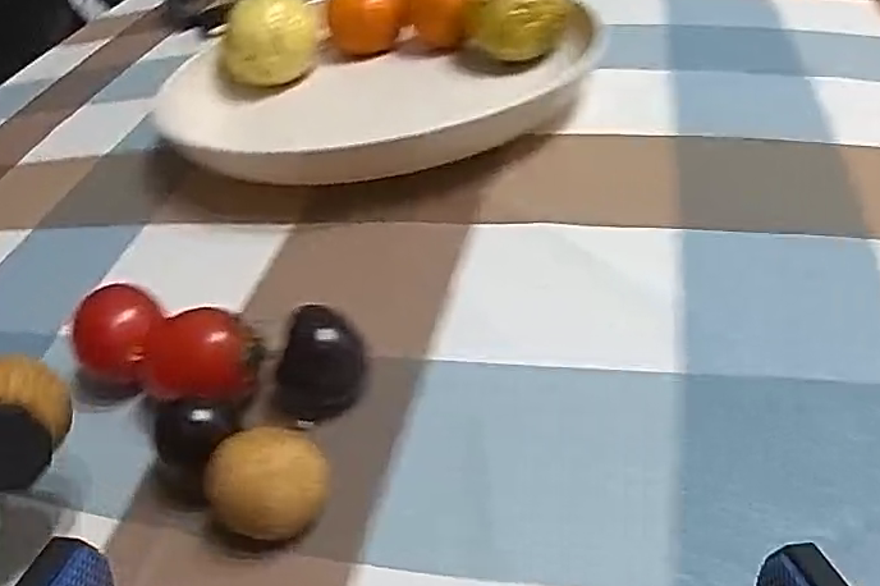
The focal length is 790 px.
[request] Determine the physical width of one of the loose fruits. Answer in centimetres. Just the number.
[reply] 3
